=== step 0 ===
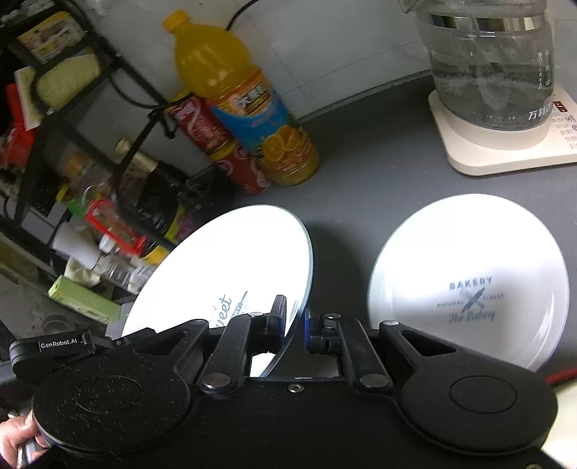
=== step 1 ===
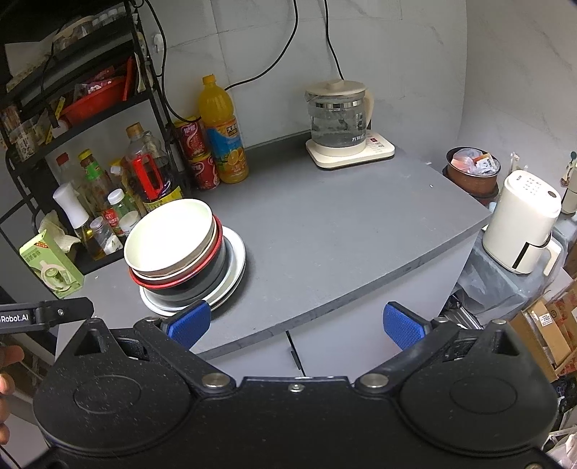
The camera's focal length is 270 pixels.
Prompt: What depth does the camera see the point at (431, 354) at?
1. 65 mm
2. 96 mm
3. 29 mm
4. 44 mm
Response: 1

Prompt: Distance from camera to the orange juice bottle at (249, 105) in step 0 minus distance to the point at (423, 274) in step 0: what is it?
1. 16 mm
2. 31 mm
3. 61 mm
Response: 3

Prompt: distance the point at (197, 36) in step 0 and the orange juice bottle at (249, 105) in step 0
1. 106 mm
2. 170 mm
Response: 1

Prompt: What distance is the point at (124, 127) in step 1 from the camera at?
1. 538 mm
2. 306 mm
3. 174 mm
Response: 1

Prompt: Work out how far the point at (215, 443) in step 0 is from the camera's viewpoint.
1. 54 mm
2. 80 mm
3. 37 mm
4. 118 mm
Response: 3

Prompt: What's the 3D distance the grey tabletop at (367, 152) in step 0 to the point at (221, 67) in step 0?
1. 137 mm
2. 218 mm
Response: 2

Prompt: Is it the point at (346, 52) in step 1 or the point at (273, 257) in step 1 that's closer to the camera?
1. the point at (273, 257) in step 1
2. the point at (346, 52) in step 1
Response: 1

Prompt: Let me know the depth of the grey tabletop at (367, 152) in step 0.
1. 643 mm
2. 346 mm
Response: 2

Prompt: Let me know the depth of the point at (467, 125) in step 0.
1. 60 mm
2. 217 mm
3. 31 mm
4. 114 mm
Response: 2

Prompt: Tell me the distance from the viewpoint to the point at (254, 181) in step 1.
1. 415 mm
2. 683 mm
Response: 2

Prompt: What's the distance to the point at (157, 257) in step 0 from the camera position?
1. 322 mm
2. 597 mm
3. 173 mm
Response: 1

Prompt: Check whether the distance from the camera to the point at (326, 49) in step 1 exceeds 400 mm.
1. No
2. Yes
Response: 2

